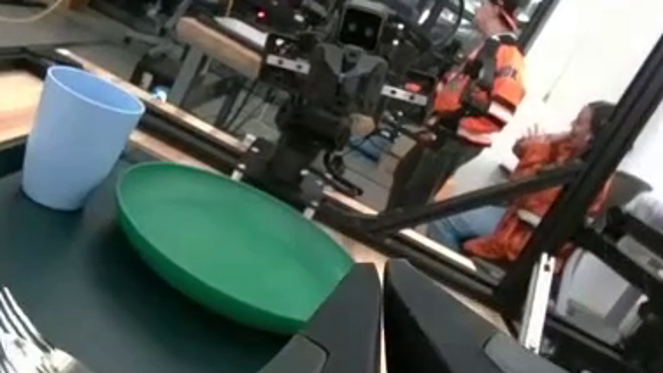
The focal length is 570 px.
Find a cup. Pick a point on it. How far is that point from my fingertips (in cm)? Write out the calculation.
Where the fingertips would meet: pixel (378, 287), depth ≈ 11.0 cm
Cup: pixel (88, 112), depth ≈ 41.9 cm
Forward = object depth − fingertip depth = 41.9 − 11.0 = 30.9 cm
Right of the fingertips ≈ -18.6 cm
Down from the fingertips ≈ -7.5 cm
Distance = √(forward² + right² + down²) = √(30.9² + (-18.6)² + (-7.5)²) = 36.8 cm
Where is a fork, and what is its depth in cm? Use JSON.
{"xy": [62, 359], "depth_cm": 31.4}
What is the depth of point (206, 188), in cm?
58.9
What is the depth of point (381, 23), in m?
0.605
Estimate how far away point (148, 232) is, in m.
0.480
